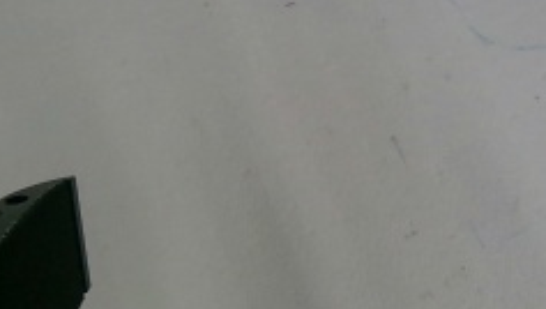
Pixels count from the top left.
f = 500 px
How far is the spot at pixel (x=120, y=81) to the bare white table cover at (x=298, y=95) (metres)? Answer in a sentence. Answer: The estimated distance from the bare white table cover at (x=298, y=95) to the spot at pixel (x=120, y=81) is 0.086 metres.
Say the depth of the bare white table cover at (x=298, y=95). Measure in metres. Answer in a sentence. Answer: From where the picture was taken, the bare white table cover at (x=298, y=95) is about 0.243 metres away.
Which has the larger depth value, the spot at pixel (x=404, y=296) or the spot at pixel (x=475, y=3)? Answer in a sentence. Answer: Between the spot at pixel (x=404, y=296) and the spot at pixel (x=475, y=3), the one lying at greater depth is the spot at pixel (x=475, y=3).
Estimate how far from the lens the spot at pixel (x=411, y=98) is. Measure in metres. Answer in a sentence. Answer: The z-distance from the camera to the spot at pixel (x=411, y=98) is 0.245 metres.
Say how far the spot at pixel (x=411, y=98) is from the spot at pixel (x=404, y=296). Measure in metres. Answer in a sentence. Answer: The real-world distance between the spot at pixel (x=411, y=98) and the spot at pixel (x=404, y=296) is approximately 0.094 metres.
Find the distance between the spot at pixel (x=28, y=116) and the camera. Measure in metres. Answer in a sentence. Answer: The distance from the camera to the spot at pixel (x=28, y=116) is 0.235 metres.
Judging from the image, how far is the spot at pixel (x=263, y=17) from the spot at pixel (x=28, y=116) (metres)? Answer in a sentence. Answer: The distance of the spot at pixel (x=263, y=17) from the spot at pixel (x=28, y=116) is about 0.123 metres.
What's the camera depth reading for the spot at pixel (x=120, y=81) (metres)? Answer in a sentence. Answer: Relative to the camera, the spot at pixel (x=120, y=81) sits at a depth of 0.241 metres.
